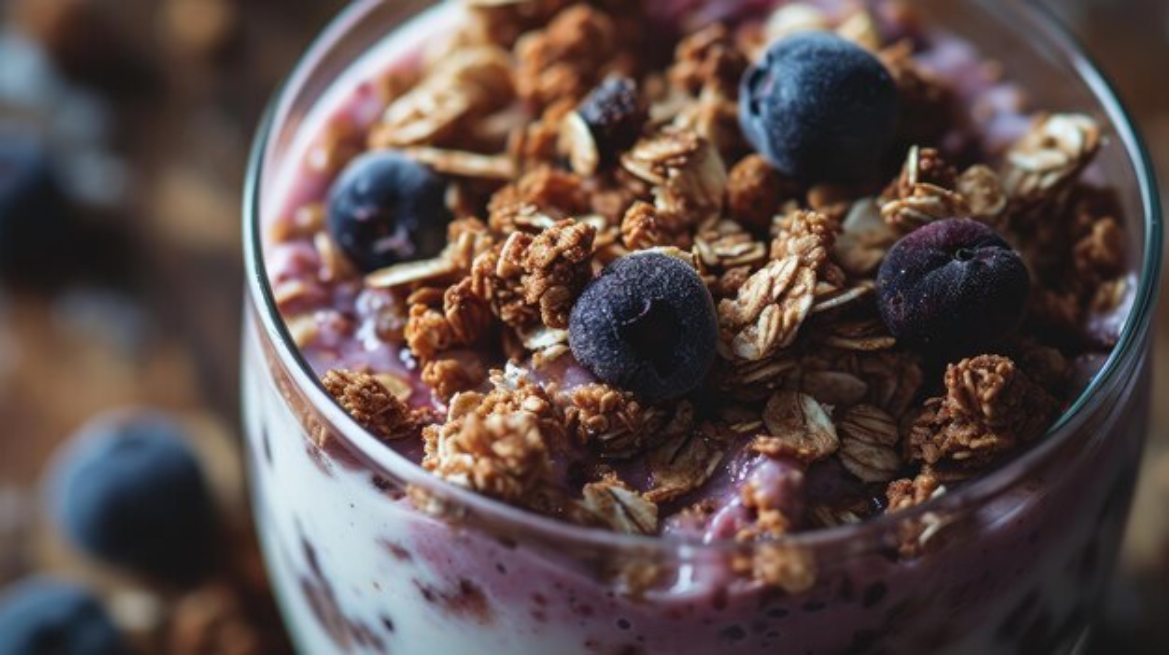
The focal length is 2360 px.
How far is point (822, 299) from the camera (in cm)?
13.8
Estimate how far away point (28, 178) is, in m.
0.205
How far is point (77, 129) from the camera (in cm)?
21.3
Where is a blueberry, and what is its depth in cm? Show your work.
Position in the image: (135, 497)
Edge pixels: (77, 433), (204, 571)
Span in the image = sqrt((204 - 77)**2 + (571 - 433)**2) = 188 px
True span ~ 1.5 cm
Depth = focal length * true span / span in the image = 2360 * 1.5 / 188 = 18.8 cm
